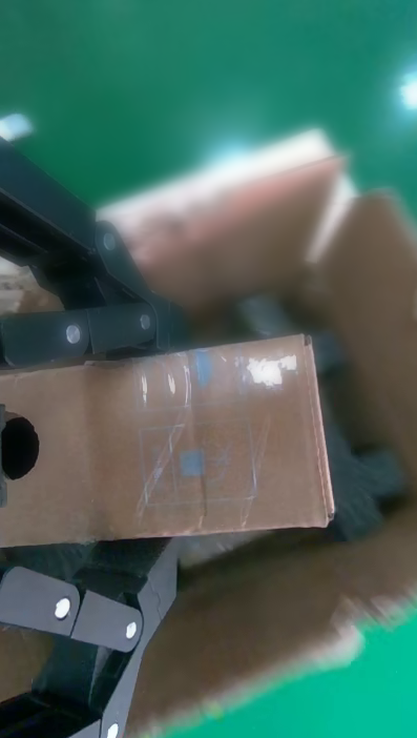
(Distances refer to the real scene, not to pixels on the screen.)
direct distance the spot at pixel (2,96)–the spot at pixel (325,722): 30.5 inches
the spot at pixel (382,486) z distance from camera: 14.1 inches
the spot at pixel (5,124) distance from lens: 22.4 inches
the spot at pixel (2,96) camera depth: 22.6 inches
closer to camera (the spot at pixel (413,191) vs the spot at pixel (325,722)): the spot at pixel (325,722)
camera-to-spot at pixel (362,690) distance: 16.2 inches
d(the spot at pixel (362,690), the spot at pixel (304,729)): 2.6 inches
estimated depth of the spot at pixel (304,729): 16.0 inches
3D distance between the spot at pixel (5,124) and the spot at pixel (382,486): 23.0 inches
